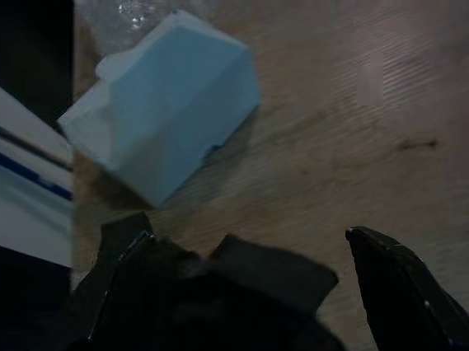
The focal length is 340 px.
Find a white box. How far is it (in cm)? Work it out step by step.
Position in the image: (167, 139)
Opposite edges: (102, 165), (226, 35)
Apparent size = √((226 - 102)² + (165 - 35)²) = 180 px
Real size ≈ 9.7 cm
Depth = focal length · real size / apparent size = 340 · 9.7 / 180 = 18.3 cm
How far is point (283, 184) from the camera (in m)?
0.19
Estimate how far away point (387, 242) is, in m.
0.09
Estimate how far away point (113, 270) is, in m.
0.08
